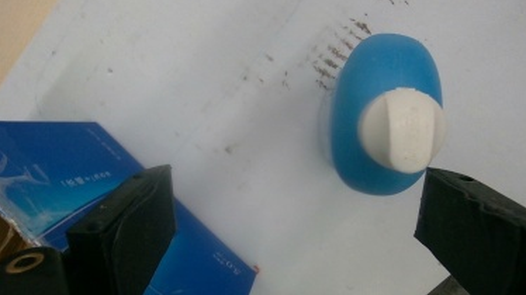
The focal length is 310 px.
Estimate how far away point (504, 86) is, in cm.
28.6
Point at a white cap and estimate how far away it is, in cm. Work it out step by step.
Pixel: (404, 128)
Edge pixels: (363, 112), (438, 144)
Size in the image = √((438 - 363)² + (144 - 112)²) = 82 px
Physical size ≈ 3.1 cm
Depth = focal length × physical size / size in the image = 310 × 3.1 / 82 = 11.7 cm
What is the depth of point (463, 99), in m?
0.292
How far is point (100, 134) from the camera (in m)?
0.322
